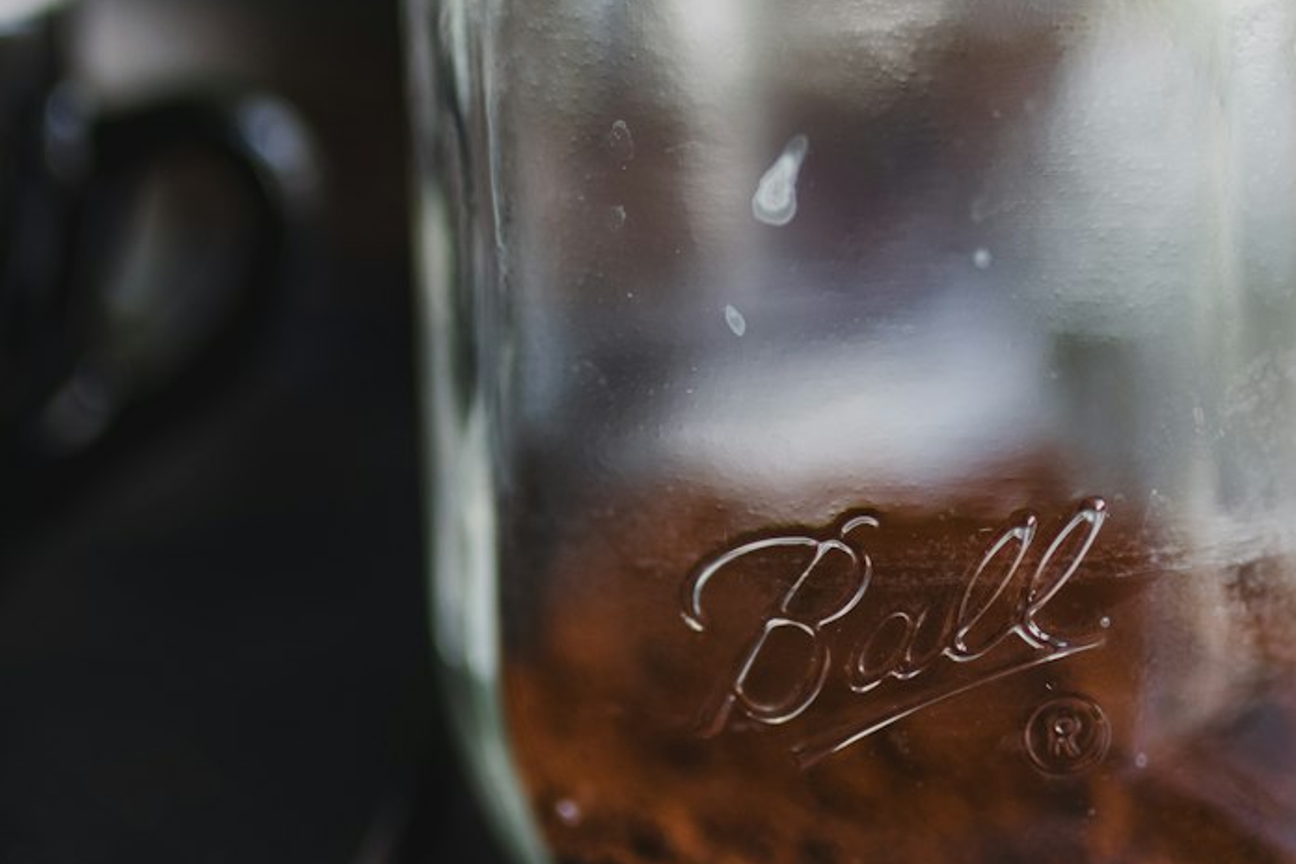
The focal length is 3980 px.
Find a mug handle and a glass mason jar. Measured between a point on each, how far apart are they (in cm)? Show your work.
Mug handle: at (257, 259), depth ≈ 40.4 cm
Glass mason jar: at (941, 95), depth ≈ 37.3 cm
Difference in the image plane ≈ 7.2 cm
Depth difference = 40.4 - 37.3 = 3.1 cm
Total distance = √(difference in the image plane² + depth difference²) = √(7.2² + 3.1²) = 7.8 cm
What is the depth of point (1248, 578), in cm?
35.1
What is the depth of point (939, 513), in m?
0.346
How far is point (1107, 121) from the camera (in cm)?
35.6
